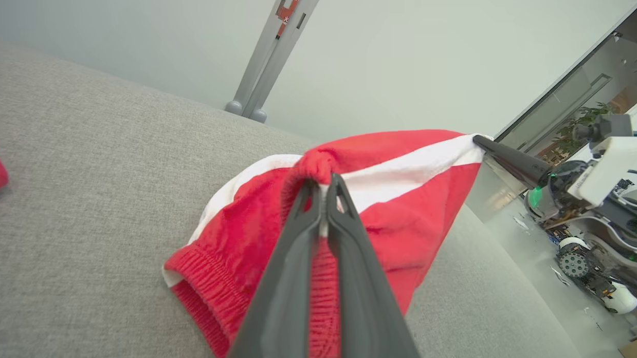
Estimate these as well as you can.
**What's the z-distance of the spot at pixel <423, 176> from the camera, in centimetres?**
19.9 centimetres

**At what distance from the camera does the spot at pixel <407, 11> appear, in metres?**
0.586 metres

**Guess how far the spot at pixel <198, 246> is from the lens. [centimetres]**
16.6 centimetres

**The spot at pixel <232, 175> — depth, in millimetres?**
252 millimetres

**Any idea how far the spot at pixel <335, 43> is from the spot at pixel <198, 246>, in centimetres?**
58.3 centimetres

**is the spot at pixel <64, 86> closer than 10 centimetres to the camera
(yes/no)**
no

